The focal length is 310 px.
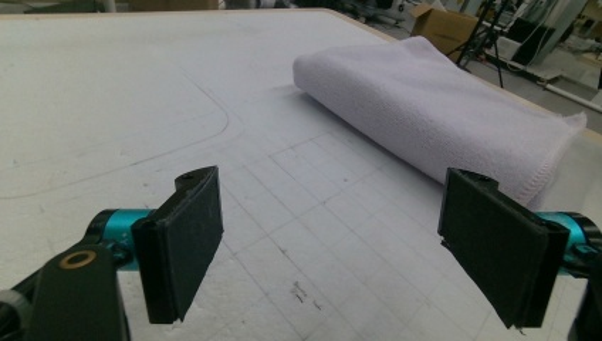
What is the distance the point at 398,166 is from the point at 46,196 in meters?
0.205

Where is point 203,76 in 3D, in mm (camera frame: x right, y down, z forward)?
(-83, -81, 263)

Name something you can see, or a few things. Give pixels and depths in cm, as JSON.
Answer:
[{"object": "towel", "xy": [428, 107], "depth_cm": 21.1}]

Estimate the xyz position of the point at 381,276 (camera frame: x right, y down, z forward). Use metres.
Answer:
(0.038, 0.051, 0.148)

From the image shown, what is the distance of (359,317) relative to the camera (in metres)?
0.131

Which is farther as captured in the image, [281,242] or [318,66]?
[318,66]

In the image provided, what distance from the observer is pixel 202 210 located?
8.3 cm

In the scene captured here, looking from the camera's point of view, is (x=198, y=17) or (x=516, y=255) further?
(x=198, y=17)

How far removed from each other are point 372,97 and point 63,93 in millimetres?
212

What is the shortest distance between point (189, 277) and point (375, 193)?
5.50 inches

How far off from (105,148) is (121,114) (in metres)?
0.036

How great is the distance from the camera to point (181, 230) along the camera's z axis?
0.071m

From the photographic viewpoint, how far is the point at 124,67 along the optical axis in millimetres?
248

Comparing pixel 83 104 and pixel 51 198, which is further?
pixel 83 104

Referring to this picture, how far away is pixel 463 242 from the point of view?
8.4 cm

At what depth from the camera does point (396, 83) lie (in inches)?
9.40

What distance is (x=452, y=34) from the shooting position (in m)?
2.439

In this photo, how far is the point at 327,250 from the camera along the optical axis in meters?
0.153
